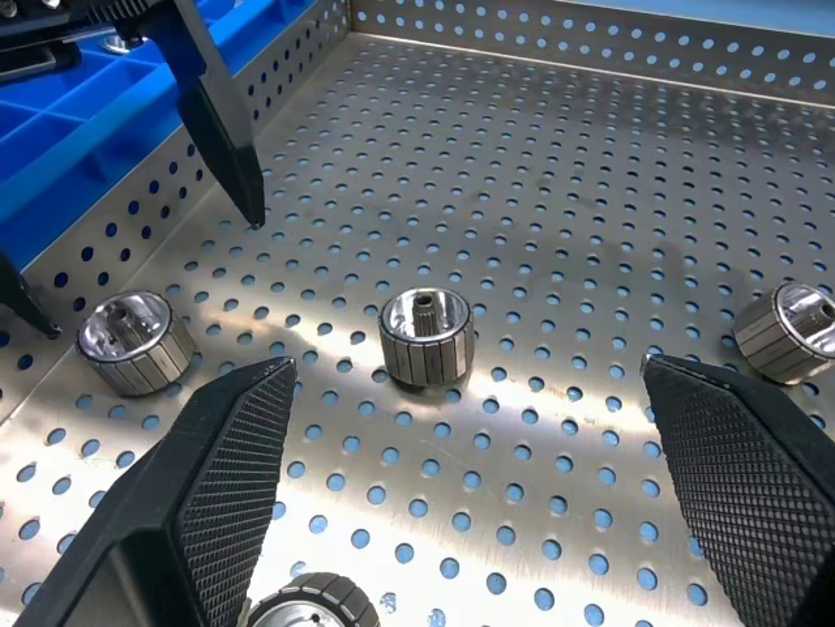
The distance from the camera to the small shiny ribbed metal roller at (135, 340) comes out to 20.1 cm.
The estimated width of the small shiny ribbed metal roller at (135, 340) is 4.2 cm.
